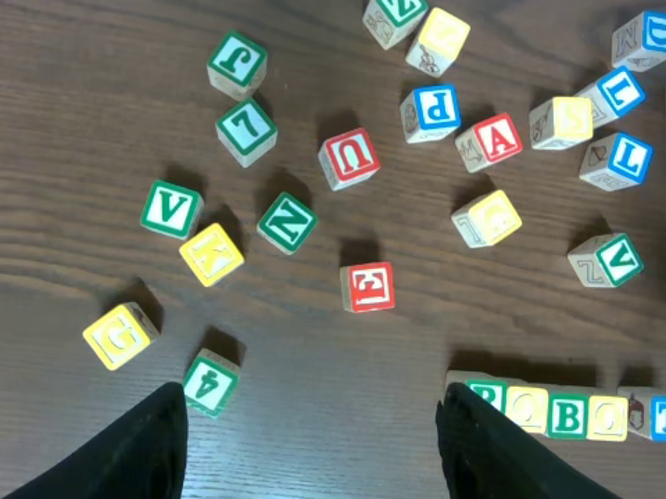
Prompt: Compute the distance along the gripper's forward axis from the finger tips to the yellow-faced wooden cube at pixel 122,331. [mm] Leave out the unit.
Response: 153

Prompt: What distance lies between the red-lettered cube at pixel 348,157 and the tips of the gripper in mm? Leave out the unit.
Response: 227

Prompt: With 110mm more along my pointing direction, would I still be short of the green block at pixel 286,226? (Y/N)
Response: Y

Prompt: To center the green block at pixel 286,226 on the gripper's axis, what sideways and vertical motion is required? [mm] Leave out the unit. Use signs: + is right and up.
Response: (-15, -42)

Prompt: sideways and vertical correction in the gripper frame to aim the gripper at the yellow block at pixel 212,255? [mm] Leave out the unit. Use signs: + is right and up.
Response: (-61, -56)

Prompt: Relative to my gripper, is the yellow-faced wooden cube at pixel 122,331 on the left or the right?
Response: left

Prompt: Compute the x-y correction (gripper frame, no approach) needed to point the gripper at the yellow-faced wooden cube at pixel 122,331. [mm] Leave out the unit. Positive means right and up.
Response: (-114, -93)

